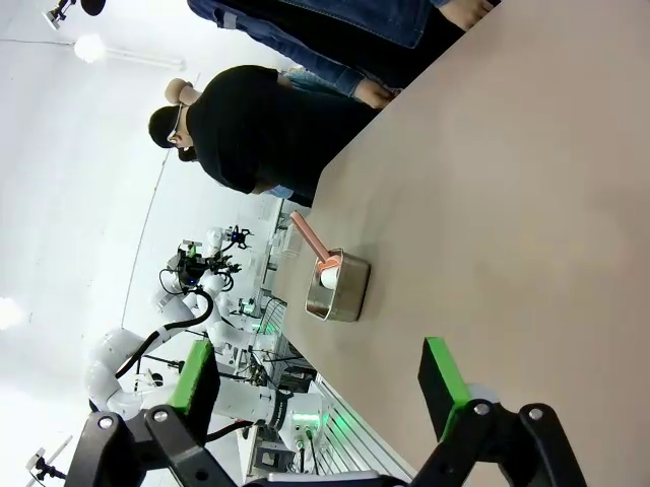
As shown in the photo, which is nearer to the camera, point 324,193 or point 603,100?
point 603,100

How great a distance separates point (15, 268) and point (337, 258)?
4942 millimetres

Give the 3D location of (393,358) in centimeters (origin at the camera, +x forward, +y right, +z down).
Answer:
(46.5, 8.8, 14.3)

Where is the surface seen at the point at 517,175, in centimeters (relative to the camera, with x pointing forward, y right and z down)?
(32.5, 18.8, -7.3)

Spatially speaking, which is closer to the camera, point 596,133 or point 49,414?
point 596,133

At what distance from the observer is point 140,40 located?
383.8 cm

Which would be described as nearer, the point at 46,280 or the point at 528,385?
the point at 528,385

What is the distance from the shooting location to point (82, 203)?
3.91 meters

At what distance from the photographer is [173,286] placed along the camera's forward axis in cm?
115.1

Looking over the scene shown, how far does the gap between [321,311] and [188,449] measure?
64.9cm

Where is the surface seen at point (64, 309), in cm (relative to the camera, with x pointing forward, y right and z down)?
(382.4, -333.6, 77.1)

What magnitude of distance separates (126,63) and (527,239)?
212.28 inches

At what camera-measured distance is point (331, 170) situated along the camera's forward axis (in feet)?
3.69

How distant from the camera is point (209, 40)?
4023mm

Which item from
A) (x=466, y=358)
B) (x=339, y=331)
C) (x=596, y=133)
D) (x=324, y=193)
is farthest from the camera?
(x=324, y=193)

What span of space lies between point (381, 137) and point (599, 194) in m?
0.57

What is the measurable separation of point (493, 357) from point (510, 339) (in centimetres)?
2.5

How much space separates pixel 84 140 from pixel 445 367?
5113mm

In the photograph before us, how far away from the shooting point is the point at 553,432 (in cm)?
8.4

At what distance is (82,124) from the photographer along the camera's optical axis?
3857mm

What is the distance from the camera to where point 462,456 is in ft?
0.27

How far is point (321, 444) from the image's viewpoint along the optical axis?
37.80 inches

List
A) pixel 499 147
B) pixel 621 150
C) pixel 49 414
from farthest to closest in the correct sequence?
pixel 49 414 → pixel 499 147 → pixel 621 150
